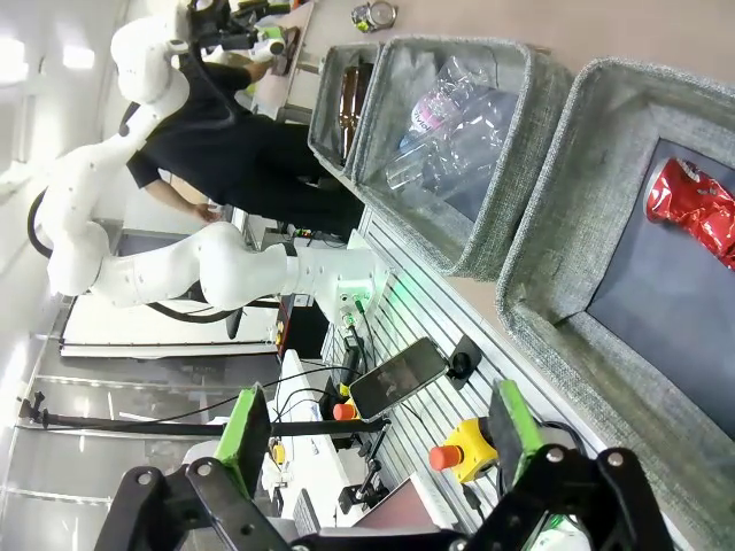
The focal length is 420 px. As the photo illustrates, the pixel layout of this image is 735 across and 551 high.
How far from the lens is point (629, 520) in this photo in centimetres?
6.7

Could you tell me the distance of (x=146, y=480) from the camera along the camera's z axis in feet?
0.274

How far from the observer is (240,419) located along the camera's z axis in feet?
0.369

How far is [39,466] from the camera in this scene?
2254 mm

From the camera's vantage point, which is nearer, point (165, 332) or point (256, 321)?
point (165, 332)

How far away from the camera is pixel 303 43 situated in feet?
6.470

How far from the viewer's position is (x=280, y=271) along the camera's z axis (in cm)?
89.7

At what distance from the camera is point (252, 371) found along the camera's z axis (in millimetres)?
3993

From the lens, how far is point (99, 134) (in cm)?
385.7

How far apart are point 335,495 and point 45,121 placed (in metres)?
3.657

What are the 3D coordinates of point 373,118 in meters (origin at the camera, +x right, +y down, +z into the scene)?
(0.009, -0.234, 0.559)

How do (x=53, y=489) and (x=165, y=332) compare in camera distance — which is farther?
(x=165, y=332)

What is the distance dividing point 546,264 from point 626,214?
0.084m

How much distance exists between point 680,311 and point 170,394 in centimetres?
393.8

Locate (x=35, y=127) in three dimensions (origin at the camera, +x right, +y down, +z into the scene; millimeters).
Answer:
(-2686, -1258, 2405)

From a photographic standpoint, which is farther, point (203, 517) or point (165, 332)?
point (165, 332)

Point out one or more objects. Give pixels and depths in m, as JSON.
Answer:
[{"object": "Can basket", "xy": [574, 207], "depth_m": 0.317}, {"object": "red can", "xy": [695, 207], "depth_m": 0.206}]

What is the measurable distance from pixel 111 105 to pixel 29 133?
71.48 inches
